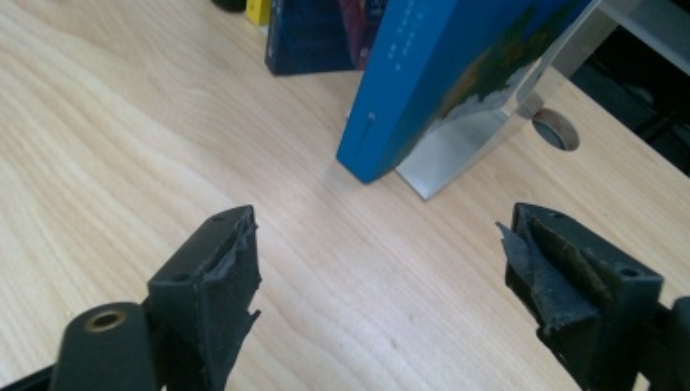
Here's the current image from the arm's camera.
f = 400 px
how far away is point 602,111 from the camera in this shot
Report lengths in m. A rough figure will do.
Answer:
0.38 metres
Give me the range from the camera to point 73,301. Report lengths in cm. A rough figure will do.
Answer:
17 centimetres
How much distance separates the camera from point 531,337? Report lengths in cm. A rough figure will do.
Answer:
23 centimetres
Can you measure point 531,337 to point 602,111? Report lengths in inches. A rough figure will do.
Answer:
11 inches
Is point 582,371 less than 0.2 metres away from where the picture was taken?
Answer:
Yes
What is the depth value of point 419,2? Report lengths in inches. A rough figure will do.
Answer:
6 inches
